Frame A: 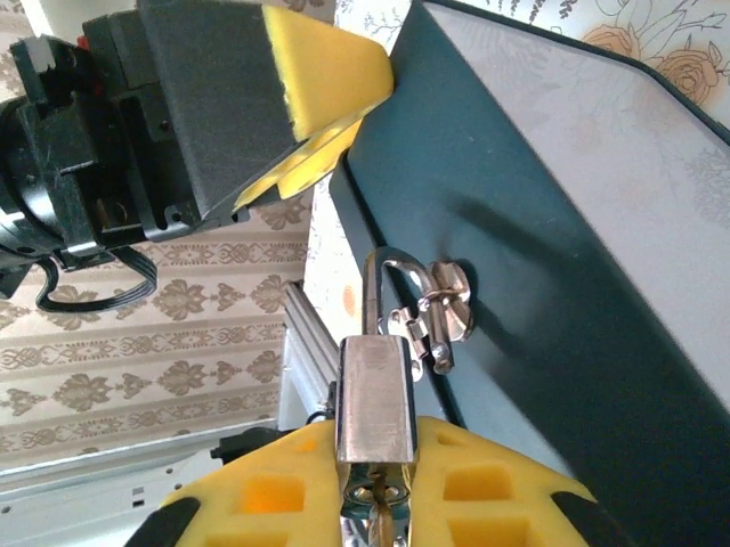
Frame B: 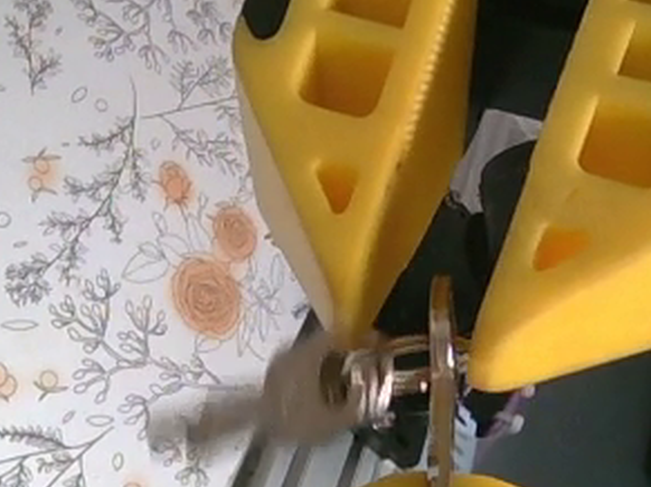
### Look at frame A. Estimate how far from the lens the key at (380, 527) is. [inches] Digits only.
3.0

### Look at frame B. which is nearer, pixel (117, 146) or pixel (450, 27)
pixel (450, 27)

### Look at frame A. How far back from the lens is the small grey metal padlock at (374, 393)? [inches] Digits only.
3.1

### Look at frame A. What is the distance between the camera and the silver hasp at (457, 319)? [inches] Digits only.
4.2

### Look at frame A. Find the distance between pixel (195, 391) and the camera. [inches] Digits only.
28.2

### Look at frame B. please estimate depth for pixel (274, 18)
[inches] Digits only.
4.4

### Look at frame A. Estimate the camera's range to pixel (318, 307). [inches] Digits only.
22.7

